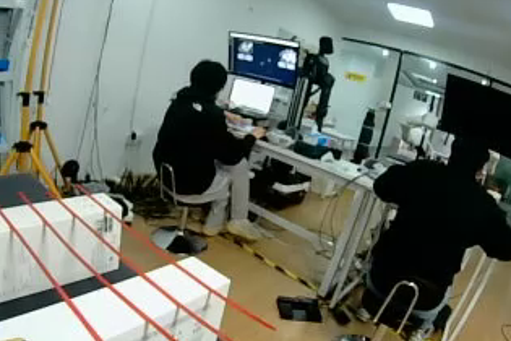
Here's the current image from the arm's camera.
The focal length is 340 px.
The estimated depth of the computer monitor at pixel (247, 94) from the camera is 257 cm.
